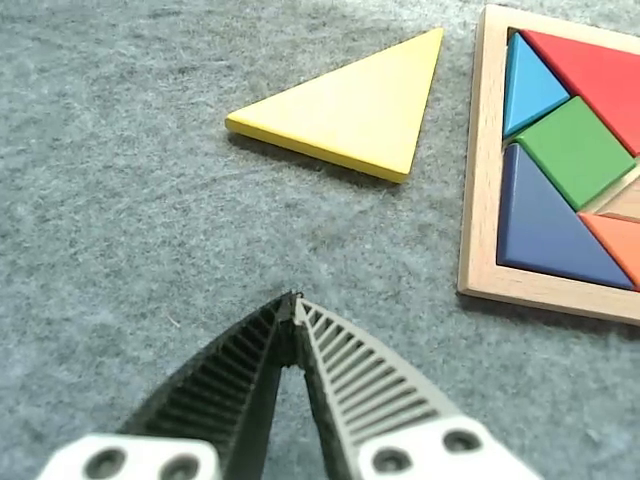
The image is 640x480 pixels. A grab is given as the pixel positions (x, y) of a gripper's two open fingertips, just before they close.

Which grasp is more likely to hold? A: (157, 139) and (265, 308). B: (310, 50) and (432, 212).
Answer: B

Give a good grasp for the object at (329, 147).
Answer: [[322, 56], [418, 209]]

